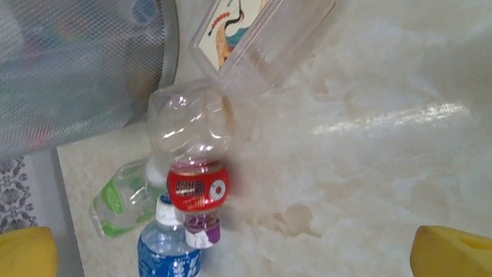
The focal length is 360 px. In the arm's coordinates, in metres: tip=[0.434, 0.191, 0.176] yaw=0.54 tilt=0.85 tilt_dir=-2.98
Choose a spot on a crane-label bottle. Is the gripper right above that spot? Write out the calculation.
Crane-label bottle: at (255, 20)
Where the gripper would land: (441, 134)
Offset right in the image ≈ -0.087 m
Offset up in the image ≈ 0.064 m
Image right, in the arm's axes = (cos(yaw), sin(yaw)) = (cos(0.54), sin(0.54)) = (0.858, 0.514)
Image up, in the arm's axes = (-sin(yaw), cos(yaw)) = (-0.514, 0.858)
Move = offset right * image right + offset up * image up = -0.087 * (0.858, 0.514) + 0.064 * (-0.514, 0.858) = (-0.108, 0.010) m
Goal = tip + move = (0.434, 0.191) + (-0.108, 0.010) = (0.326, 0.201) m
Distance to move = sqrt((-0.108)^2 + 0.010^2) = 0.108 m
Lined up (within 0.02 m)? 0.108 >= 0.02, so no
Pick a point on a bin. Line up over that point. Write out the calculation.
Bin: at (30, 20)
Where the gripper would land: (441, 134)
Offset right in the image ≈ -0.234 m
Offset up in the image ≈ 0.069 m
Image right, in the arm's axes = (cos(yaw), sin(yaw)) = (cos(0.54), sin(0.54)) = (0.858, 0.514)
Image up, in the arm's axes = (-sin(yaw), cos(yaw)) = (-0.514, 0.858)
Move = offset right * image right + offset up * image up = -0.234 * (0.858, 0.514) + 0.069 * (-0.514, 0.858) = (-0.236, -0.061) m
Goal = tip + move = (0.434, 0.191) + (-0.236, -0.061) = (0.198, 0.130) m
Distance to move = sqrt((-0.236)^2 + (-0.061)^2) = 0.244 m
Lined up to begin with (within 0.02 m)? 0.244 >= 0.02, so no
